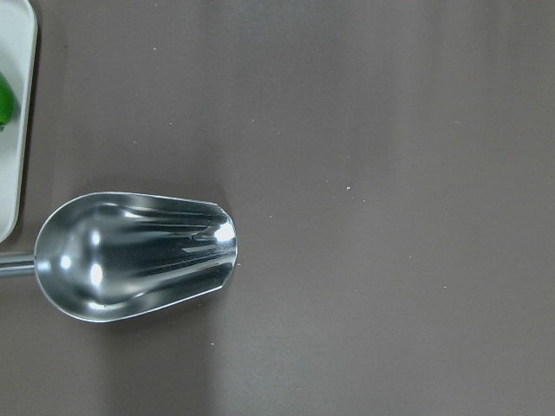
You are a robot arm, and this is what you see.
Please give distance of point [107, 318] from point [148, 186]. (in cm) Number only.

11.0

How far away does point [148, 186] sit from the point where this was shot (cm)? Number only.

34.0

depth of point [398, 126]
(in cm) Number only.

34.5

